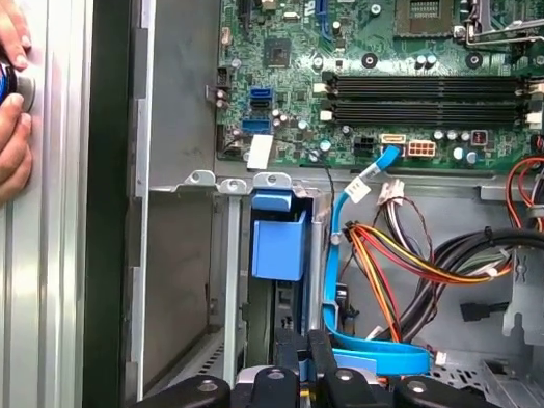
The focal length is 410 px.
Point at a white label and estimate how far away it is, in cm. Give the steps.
Location: (261, 143)
Edge pixels: (256, 168), (263, 135)
Apparent span = sqrt((263 - 256)**2 + (168 - 135)**2) = 34 px
Real span ~ 2.3 cm
Depth = focal length * real span / apparent span = 410 * 2.3 / 34 = 27.7 cm
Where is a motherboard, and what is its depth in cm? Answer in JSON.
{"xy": [355, 50], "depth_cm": 31.4}
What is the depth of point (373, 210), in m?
0.322
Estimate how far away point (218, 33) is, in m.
0.336
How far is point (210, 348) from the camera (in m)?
0.287
